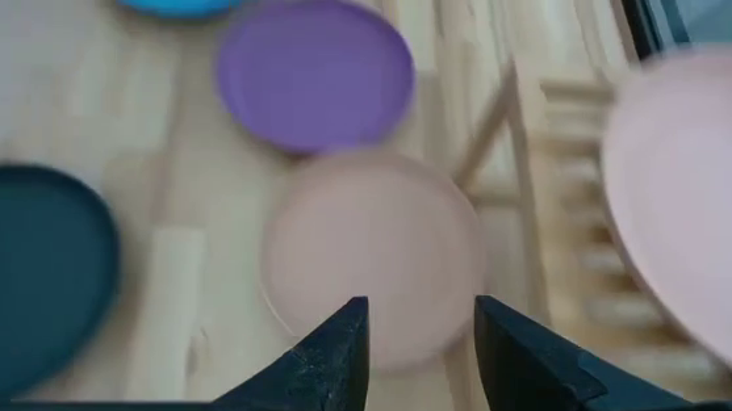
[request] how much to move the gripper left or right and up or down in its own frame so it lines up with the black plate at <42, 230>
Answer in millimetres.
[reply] Move 301 mm left and 61 mm down.
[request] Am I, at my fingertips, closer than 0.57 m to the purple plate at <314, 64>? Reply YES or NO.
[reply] YES
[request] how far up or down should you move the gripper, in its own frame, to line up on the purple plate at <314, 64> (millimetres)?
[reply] You'd move 73 mm up.
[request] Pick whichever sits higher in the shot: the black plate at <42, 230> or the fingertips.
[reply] The black plate at <42, 230> is higher in the shot.
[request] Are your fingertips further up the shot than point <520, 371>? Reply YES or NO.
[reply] YES.
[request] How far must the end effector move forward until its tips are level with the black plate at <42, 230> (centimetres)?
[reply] Approximately 23.9 cm.
